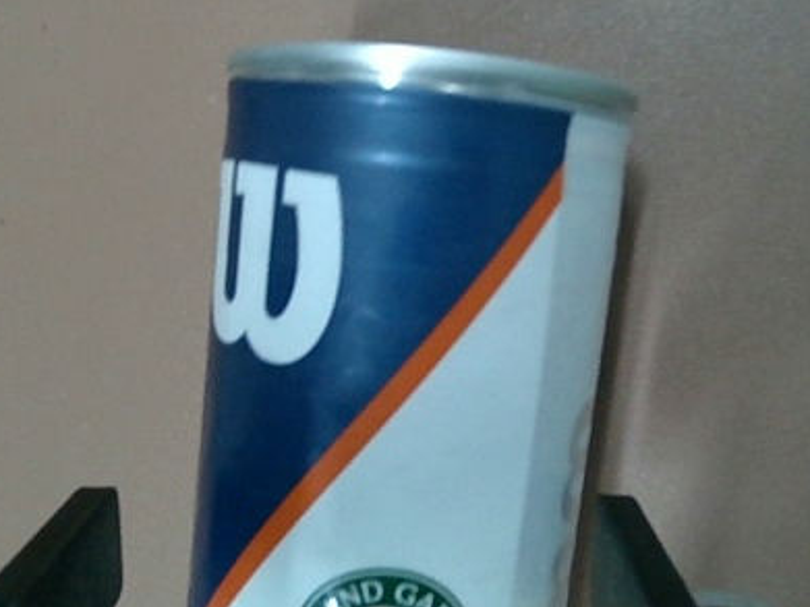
**Question:** Euclidean distance, fingertips → the can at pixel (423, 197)? (in mm) Return JSON.
**Answer:** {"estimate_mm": 83}

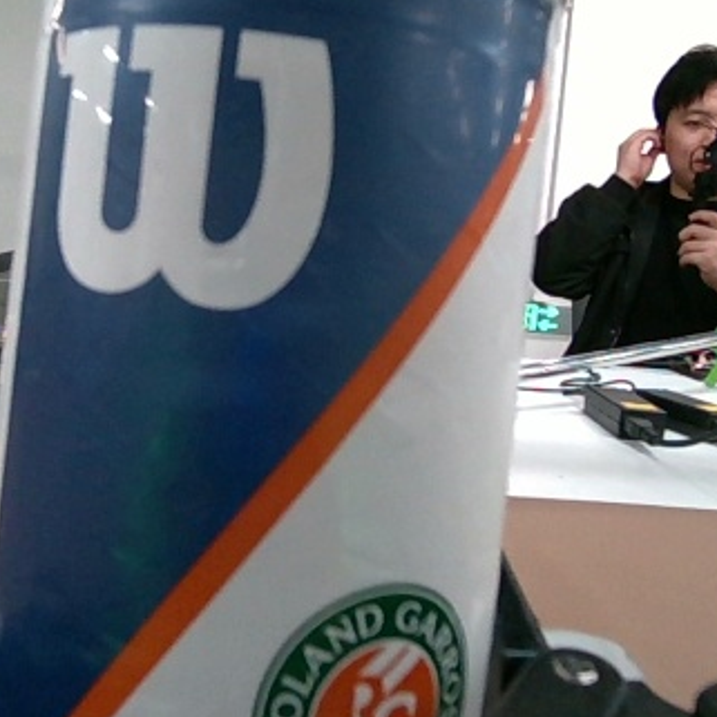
**Question:** Euclidean distance, fingertips → the can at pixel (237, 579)? (in mm) Return JSON.
**Answer:** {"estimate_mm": 78}

